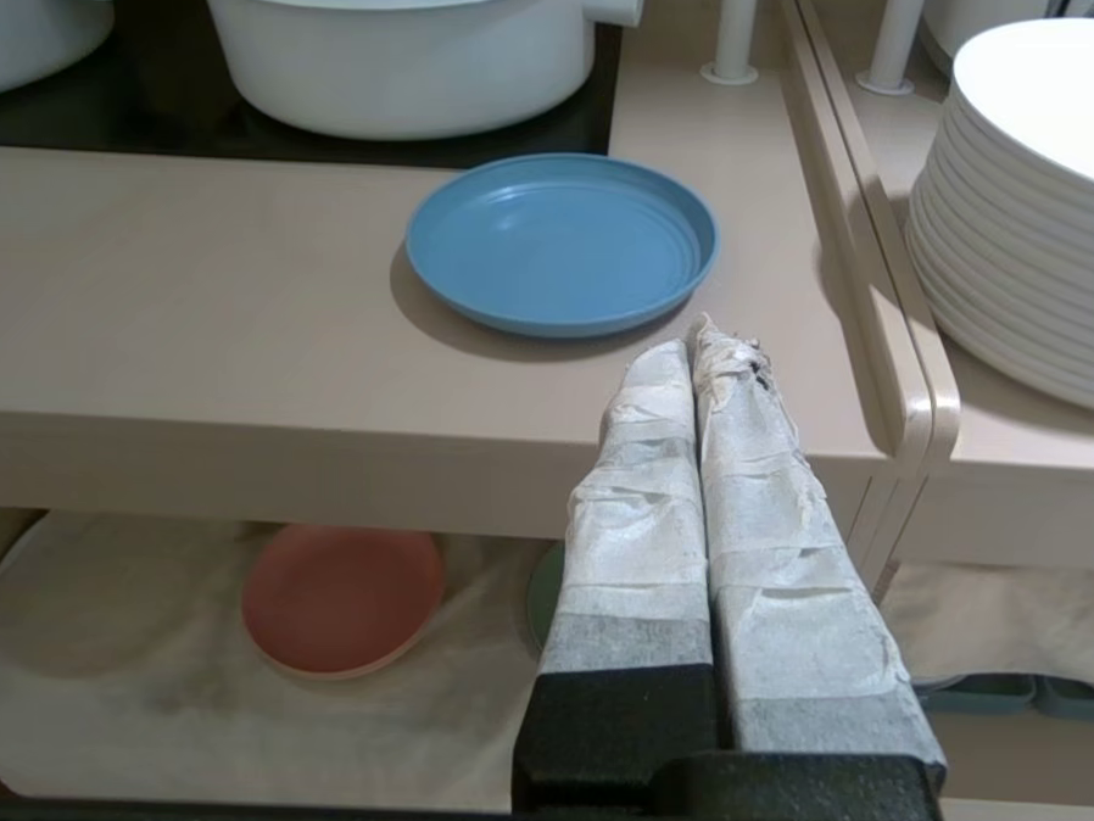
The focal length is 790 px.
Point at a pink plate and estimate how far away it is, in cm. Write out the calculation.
Pixel: (341, 597)
Edge pixels: (243, 596), (439, 606)
Span in the image = √((439 - 243)² + (606 - 596)²) = 196 px
Actual span ≈ 19.2 cm
Distance from the camera = focal length · actual span / span in the image = 790 · 19.2 / 196 = 77.4 cm
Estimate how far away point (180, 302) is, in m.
0.462
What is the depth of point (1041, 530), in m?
0.443
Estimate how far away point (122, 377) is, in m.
0.415
